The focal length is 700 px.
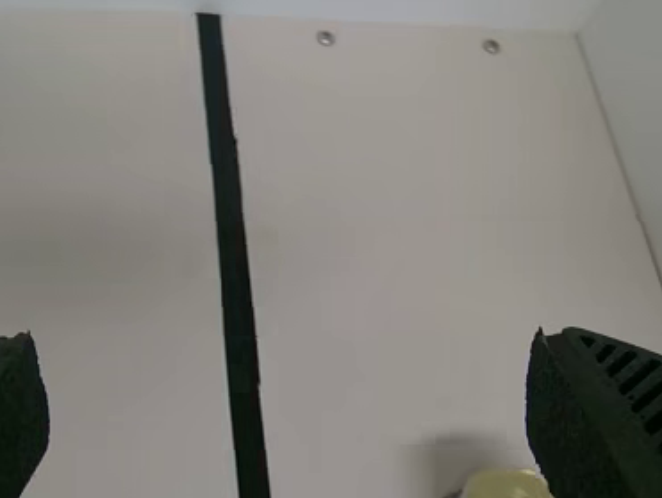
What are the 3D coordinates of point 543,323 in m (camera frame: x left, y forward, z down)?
(-0.145, 0.477, 0.052)

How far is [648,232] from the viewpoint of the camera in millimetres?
530

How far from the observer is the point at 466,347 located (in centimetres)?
45.6

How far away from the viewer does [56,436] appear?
379 mm

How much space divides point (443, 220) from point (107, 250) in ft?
0.747

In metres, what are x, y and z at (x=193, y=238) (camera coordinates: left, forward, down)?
(0.088, 0.453, -0.006)

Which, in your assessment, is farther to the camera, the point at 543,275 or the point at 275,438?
the point at 543,275

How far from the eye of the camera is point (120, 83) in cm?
49.9

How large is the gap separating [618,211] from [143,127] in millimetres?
355

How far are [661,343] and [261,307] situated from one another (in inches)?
11.15

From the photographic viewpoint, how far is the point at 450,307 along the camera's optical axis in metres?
0.468

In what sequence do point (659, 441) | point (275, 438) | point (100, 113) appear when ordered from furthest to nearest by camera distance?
point (100, 113) > point (275, 438) > point (659, 441)

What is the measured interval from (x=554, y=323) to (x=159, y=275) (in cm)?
26.5

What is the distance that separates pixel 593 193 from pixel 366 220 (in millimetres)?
186

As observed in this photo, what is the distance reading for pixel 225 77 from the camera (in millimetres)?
520

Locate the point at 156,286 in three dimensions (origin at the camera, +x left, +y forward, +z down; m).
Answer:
(0.108, 0.433, 0.024)

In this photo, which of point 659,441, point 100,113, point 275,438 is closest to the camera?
point 659,441

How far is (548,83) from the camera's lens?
586 millimetres

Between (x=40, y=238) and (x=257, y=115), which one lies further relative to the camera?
(x=257, y=115)

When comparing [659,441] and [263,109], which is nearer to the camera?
[659,441]

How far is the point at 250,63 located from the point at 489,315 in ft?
0.830

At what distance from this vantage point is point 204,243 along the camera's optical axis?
0.454 meters

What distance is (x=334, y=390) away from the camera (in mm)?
424
